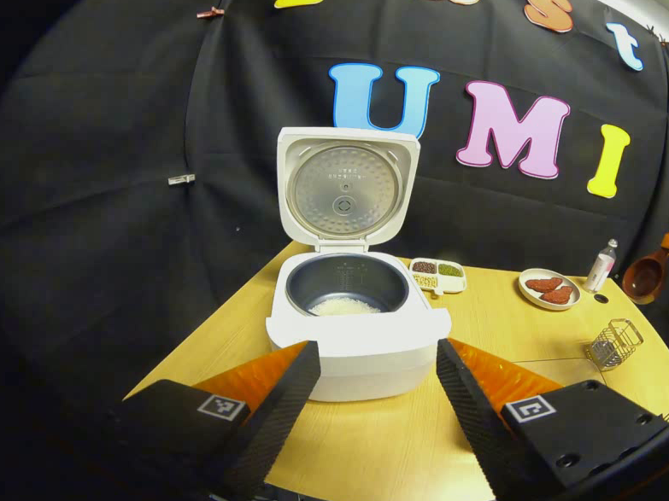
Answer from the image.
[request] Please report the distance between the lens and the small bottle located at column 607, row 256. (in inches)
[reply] It's roughly 22.9 in from the lens.
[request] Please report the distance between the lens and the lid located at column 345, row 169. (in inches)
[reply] It's roughly 17.7 in from the lens.
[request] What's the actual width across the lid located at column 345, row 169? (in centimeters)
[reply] Maybe 23.4 cm.
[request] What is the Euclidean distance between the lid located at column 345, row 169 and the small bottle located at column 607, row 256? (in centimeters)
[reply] The distance is about 77.7 cm.
